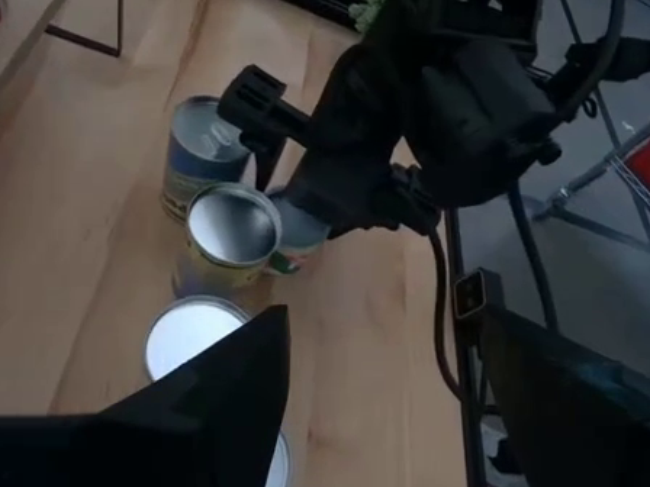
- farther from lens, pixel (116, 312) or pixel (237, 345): Pixel (116, 312).
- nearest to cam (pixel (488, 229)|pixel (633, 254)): Pixel (488, 229).
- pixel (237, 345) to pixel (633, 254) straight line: 240.6 cm.
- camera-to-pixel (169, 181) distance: 40.3 cm.
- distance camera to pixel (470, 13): 24.0 cm.
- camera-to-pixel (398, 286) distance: 48.6 cm.
